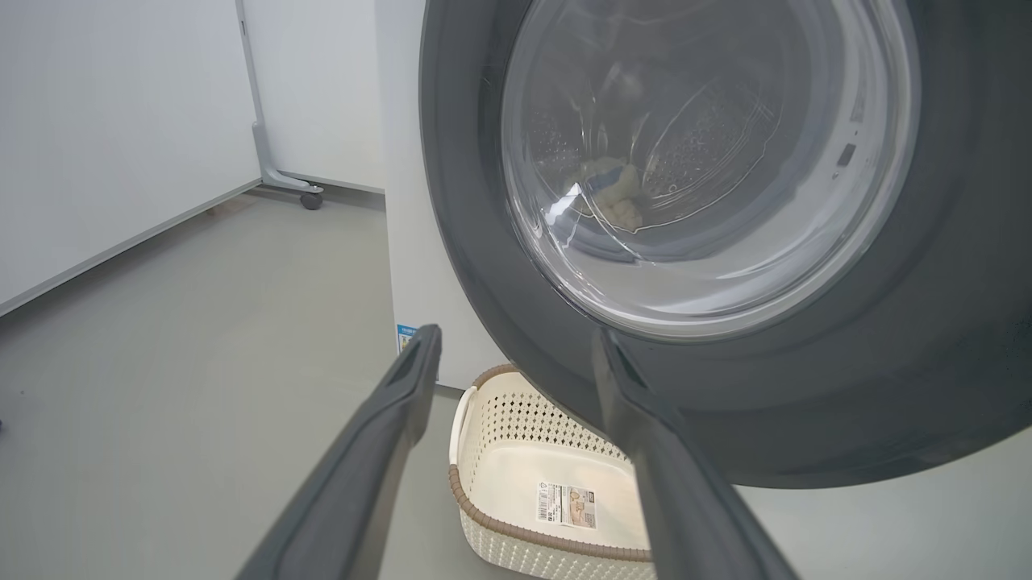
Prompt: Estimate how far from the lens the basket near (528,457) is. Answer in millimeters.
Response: approximately 578 millimeters

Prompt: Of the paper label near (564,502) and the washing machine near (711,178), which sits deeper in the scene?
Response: the paper label

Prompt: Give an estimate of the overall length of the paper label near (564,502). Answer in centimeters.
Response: approximately 7.8 centimeters

